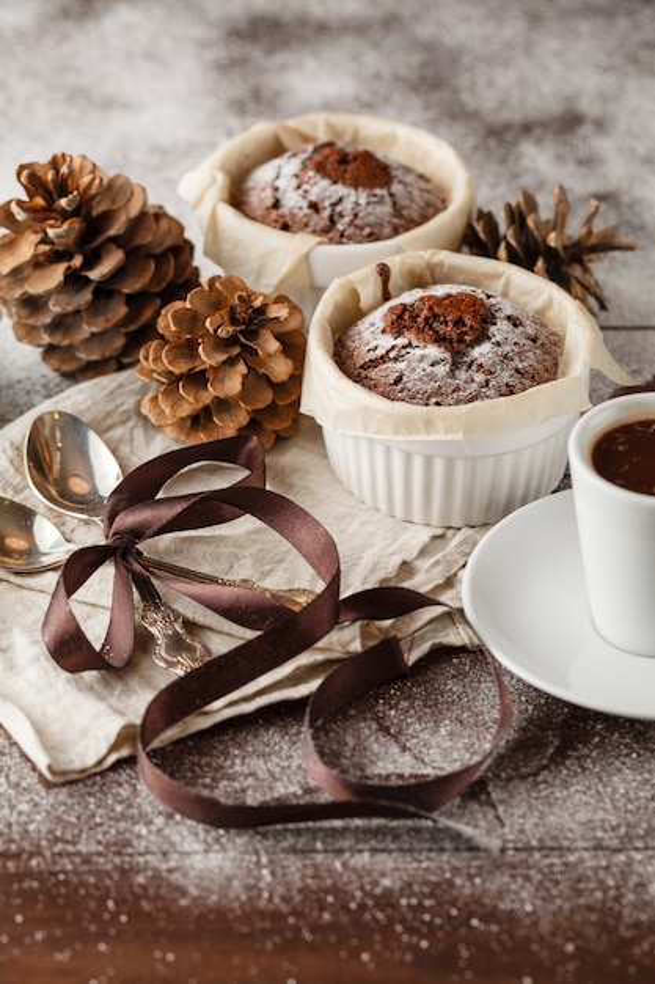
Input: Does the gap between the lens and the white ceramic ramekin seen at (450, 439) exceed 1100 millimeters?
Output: no
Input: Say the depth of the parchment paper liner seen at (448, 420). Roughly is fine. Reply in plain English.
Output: As far as I can tell, the parchment paper liner seen at (448, 420) is 569 millimeters from the camera.
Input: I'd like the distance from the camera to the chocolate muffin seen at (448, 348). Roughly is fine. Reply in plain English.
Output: The chocolate muffin seen at (448, 348) is at a depth of 594 millimeters.
